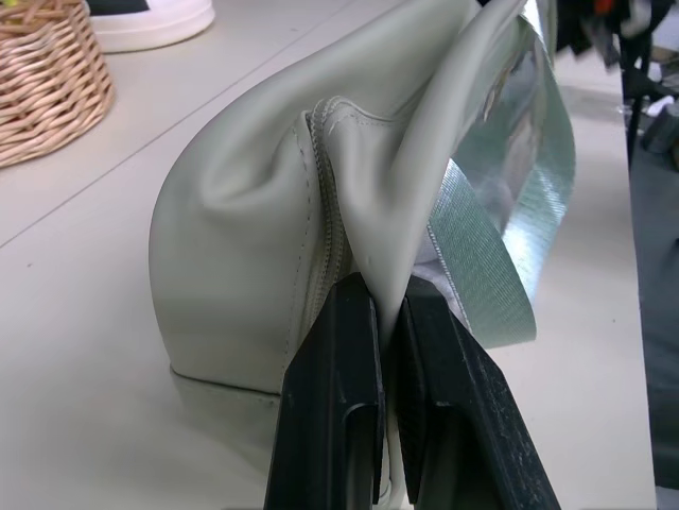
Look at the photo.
[request] Would you say pixel (521, 60) is behind pixel (229, 129), depth-wise, from the camera's view? Write 1 for yes and 0 for no.
[reply] 1
[request] Camera distance of pixel (56, 125)? Roughly is fine. Answer in a sentence.
[reply] Pixel (56, 125) sits 325 mm from the camera.
[request] Is pixel (357, 222) nearer to the camera than pixel (238, 309), or the other way round? Answer in a sentence.
[reply] Of pixel (238, 309) and pixel (357, 222), the one in front from the camera's view is pixel (357, 222).
[request] Estimate how far pixel (56, 125) lies from pixel (357, 222) in the physical scene. Roughly is fine. Answer in a sentence.
[reply] Pixel (357, 222) and pixel (56, 125) are 343 mm apart.
[request] Any idea how far pixel (229, 129) is from pixel (323, 51)? Roughly is fine. Answer in a sentence.
[reply] distance from pixel (229, 129) to pixel (323, 51) is roughly 38 mm
[request] Report the depth value at pixel (166, 187). Roughly is fine. Answer in a sentence.
[reply] Relative to the camera, pixel (166, 187) sits at a depth of 111 mm.
[request] Checking: how far is pixel (323, 51) from my camera right now? Roughly is fine. Answer in a sentence.
[reply] Pixel (323, 51) sits 120 mm from the camera.
[request] What is the Euclidean distance between pixel (166, 187) and pixel (238, 309)? Roughly is fine. Answer in a sentence.
[reply] The segment joining pixel (166, 187) and pixel (238, 309) has a length of 38 mm.
